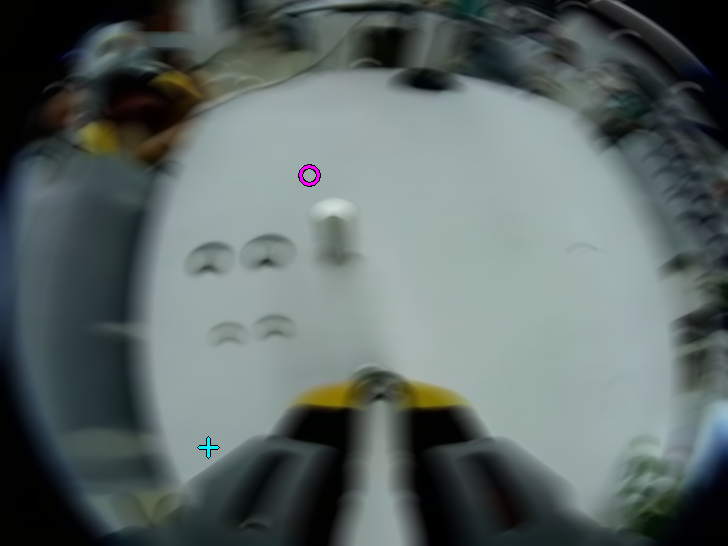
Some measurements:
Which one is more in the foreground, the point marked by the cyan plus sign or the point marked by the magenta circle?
the point marked by the cyan plus sign

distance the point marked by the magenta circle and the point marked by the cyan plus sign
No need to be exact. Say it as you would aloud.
three hundred five millimetres

